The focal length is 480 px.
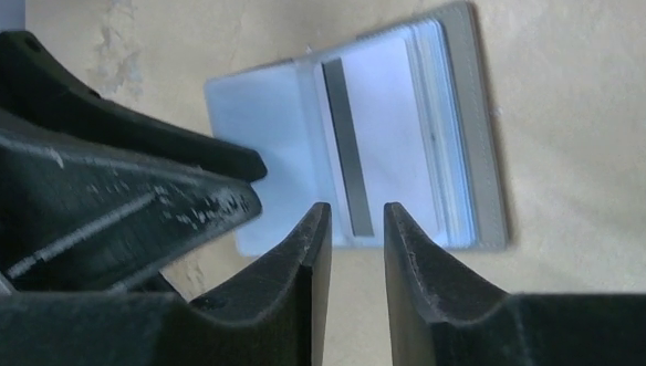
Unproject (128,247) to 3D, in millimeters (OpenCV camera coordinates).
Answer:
(-65, 22, 169)

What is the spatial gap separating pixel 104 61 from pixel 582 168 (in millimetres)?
384

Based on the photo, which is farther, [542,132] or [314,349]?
[542,132]

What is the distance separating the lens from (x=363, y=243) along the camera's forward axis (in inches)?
9.24

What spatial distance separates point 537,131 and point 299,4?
0.14 m

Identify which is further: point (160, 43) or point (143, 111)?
point (143, 111)

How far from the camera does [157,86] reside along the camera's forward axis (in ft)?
1.18

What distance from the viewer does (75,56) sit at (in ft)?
1.49

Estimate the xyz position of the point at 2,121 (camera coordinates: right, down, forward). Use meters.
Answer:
(-0.097, -0.019, 0.153)

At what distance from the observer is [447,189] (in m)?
0.20

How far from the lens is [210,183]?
168mm

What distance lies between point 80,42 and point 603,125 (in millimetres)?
434

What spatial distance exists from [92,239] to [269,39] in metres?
0.15

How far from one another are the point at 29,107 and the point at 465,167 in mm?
182

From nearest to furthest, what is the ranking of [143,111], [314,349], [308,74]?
[314,349]
[308,74]
[143,111]

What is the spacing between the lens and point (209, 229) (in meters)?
0.17

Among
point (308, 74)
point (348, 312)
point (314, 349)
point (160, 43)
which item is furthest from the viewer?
point (160, 43)

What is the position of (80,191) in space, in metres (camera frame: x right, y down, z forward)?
(-0.079, 0.003, 0.162)

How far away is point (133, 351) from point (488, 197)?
0.18 m

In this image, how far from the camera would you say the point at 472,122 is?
7.54 inches

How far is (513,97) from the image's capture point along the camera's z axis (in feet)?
0.59

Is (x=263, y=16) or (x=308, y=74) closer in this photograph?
(x=308, y=74)

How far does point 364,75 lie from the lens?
0.696 ft
